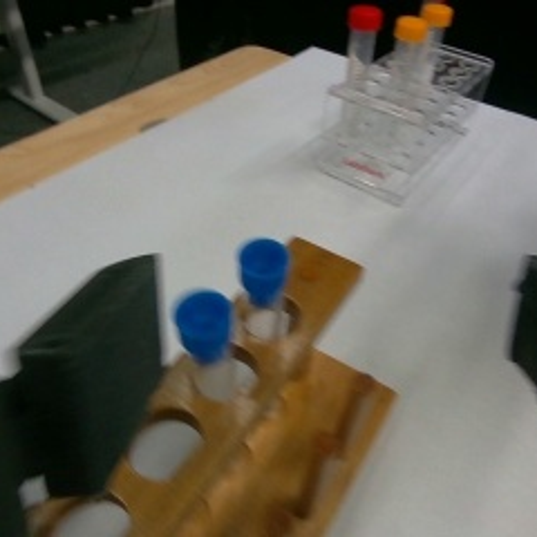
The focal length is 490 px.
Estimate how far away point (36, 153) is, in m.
0.43
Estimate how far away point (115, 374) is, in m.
0.08
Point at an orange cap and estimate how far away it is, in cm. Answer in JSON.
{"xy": [410, 25], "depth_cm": 33.6}
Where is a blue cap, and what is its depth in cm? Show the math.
Position in the image: (265, 256)
Opposite edges: (264, 240), (264, 305)
Span in pixels = 305 - 240 = 65 px
Real span ≈ 2.1 cm
Distance from the camera = focal length * real span / span in pixels = 490 * 2.1 / 65 = 15.8 cm
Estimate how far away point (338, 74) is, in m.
0.56
